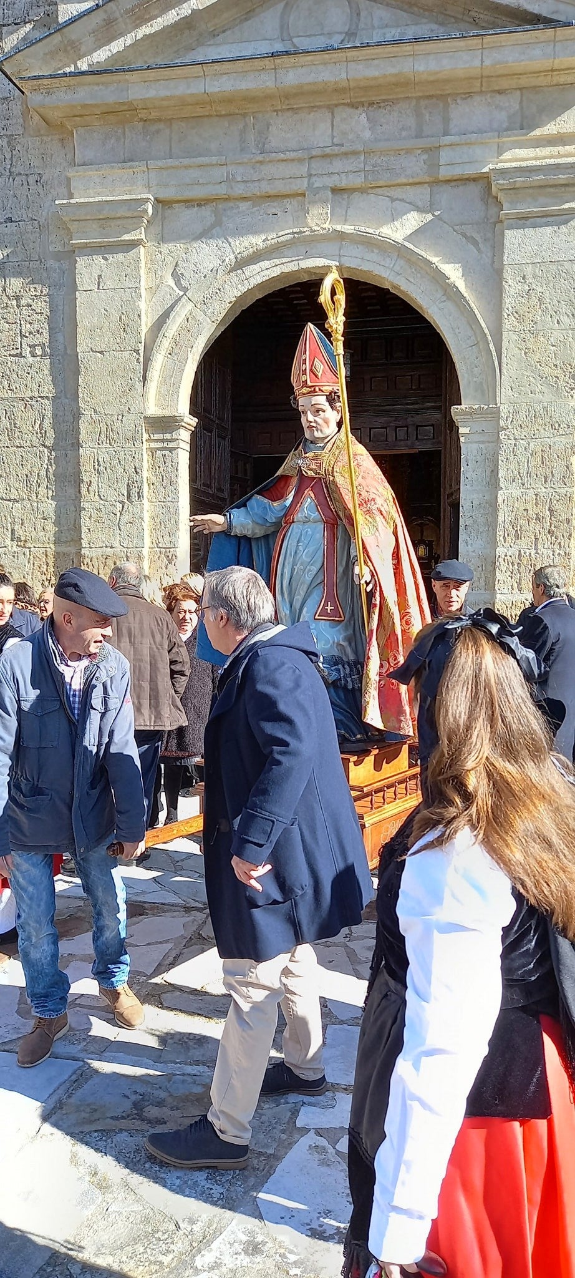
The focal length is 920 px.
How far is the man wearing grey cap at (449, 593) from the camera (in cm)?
469.1
